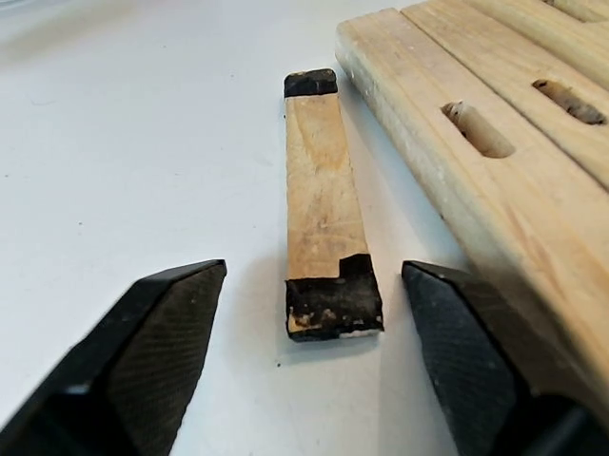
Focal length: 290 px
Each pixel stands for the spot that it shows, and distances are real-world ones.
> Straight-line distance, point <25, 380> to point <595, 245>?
168 millimetres
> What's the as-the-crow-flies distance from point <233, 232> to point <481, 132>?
98 millimetres
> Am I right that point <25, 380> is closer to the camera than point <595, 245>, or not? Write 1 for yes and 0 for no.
0
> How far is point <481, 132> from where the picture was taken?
103 millimetres
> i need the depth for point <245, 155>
137 millimetres
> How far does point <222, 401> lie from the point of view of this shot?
83 millimetres
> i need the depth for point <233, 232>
114 millimetres
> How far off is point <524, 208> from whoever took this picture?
78 millimetres
